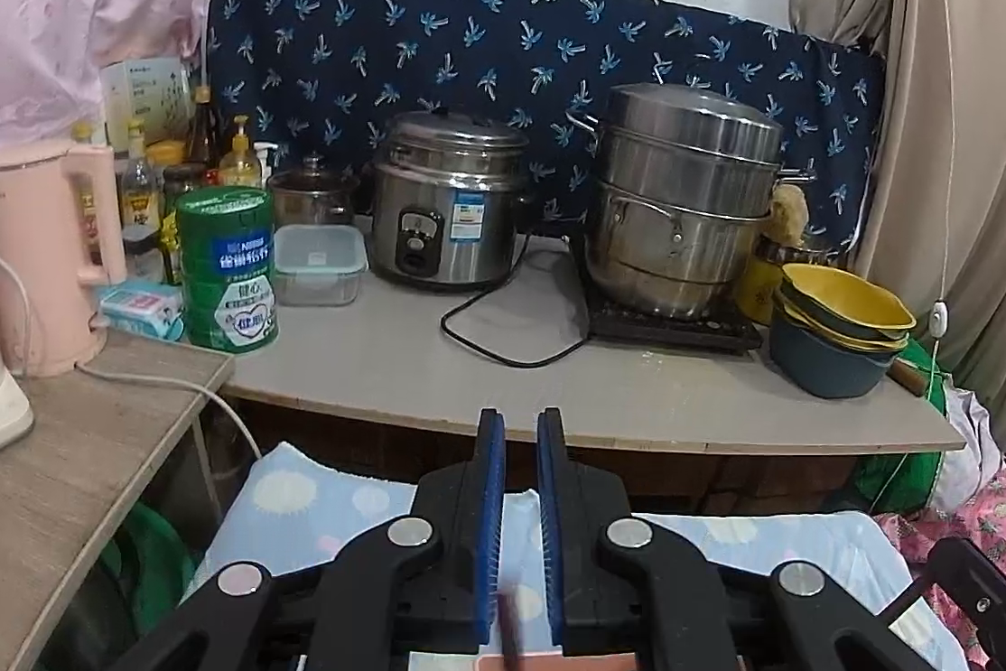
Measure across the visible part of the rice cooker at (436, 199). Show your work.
Real size ~ 25.5 cm
Edges: (375, 196), (532, 204)
Apparent size = sqrt((532 - 375)**2 + (204 - 196)**2) = 157 px
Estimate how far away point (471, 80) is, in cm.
101.3
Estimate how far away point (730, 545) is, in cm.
48.1
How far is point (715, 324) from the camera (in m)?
0.810
